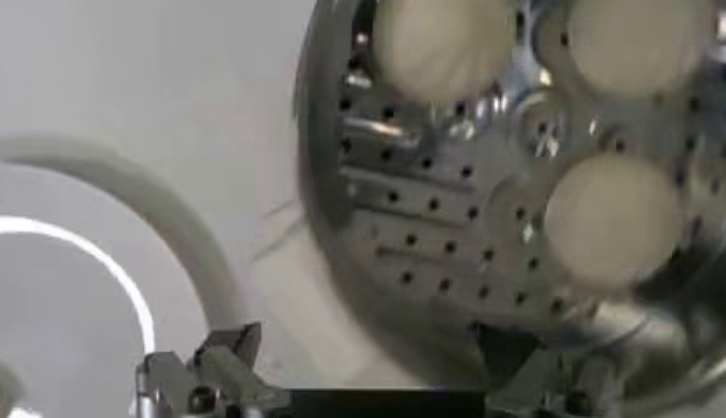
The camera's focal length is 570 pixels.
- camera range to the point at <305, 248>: 279 millimetres
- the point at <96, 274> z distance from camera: 462 millimetres
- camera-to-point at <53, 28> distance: 432 millimetres
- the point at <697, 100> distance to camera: 349 millimetres
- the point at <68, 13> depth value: 432 millimetres
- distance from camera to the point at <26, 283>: 458 millimetres
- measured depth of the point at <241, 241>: 476 millimetres
